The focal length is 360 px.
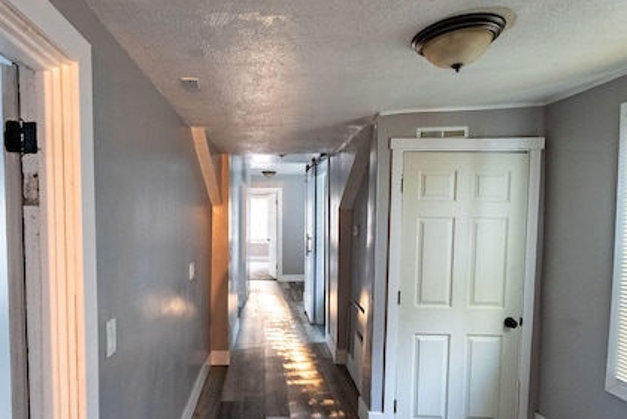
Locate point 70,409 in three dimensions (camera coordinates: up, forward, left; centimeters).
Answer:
(-59, 95, 72)

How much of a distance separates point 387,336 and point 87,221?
2203mm

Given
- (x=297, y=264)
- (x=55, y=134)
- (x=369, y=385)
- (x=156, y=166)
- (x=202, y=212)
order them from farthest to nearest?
(x=297, y=264) → (x=202, y=212) → (x=369, y=385) → (x=156, y=166) → (x=55, y=134)

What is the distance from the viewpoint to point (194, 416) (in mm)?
2666

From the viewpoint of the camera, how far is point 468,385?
8.85 ft

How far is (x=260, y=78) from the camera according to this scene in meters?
1.86

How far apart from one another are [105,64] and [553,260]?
2867 millimetres

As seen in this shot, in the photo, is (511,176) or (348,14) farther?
(511,176)

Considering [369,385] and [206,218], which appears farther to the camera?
[206,218]

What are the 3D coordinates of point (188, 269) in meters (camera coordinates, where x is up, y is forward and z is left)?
(-0.47, 2.68, 0.98)

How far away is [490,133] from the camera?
2.73 metres

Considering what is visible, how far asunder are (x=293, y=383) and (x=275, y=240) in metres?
5.71

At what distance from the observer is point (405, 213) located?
2.69 meters

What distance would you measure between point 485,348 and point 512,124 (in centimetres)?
160

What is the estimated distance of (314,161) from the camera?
548 centimetres

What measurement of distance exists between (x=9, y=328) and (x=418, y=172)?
8.08ft

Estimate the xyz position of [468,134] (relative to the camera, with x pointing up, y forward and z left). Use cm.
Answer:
(51, 272, -105)

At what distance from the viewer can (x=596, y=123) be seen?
2383 millimetres

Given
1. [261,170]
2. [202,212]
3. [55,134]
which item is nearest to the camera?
[55,134]

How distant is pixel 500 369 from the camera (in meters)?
2.71

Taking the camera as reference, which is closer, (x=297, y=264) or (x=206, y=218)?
(x=206, y=218)

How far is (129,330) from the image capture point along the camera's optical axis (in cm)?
143

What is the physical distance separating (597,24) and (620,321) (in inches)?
61.1
